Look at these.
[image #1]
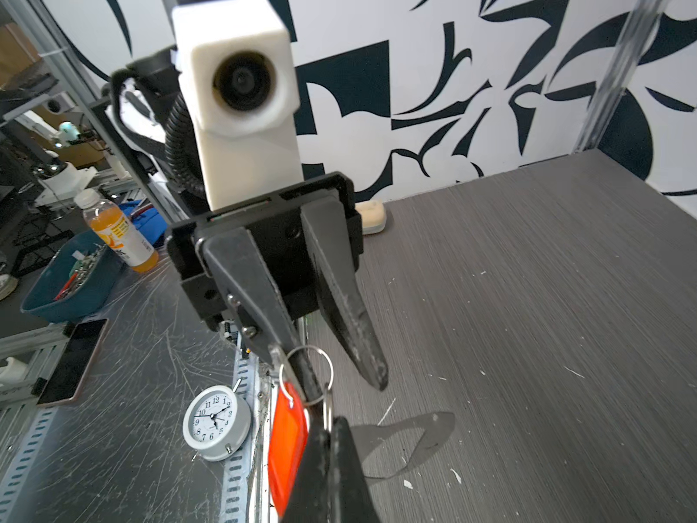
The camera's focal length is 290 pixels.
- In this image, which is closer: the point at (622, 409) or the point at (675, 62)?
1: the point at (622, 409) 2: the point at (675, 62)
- 1
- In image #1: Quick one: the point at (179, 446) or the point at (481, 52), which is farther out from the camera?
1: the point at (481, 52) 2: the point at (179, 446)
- 1
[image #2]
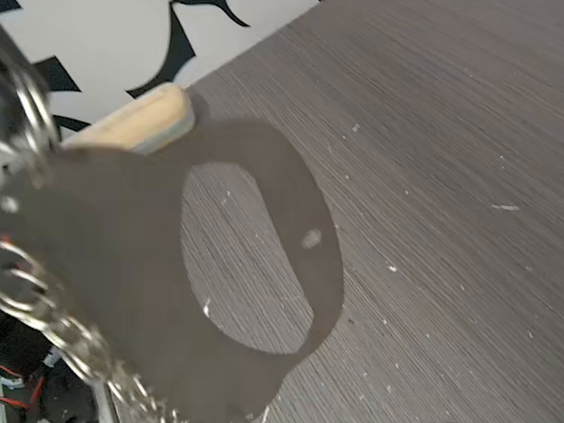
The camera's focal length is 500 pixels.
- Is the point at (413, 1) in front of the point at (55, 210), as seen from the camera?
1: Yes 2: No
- 2
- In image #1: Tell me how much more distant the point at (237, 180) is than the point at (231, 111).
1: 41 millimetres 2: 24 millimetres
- 1
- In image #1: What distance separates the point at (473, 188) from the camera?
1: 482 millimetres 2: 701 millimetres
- 2
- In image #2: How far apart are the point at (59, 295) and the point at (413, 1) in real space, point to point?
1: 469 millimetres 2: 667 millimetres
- 2
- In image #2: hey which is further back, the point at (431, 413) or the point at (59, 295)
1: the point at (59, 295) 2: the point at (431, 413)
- 2
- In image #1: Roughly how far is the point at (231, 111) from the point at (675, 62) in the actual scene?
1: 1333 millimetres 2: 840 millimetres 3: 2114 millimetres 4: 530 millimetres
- 2
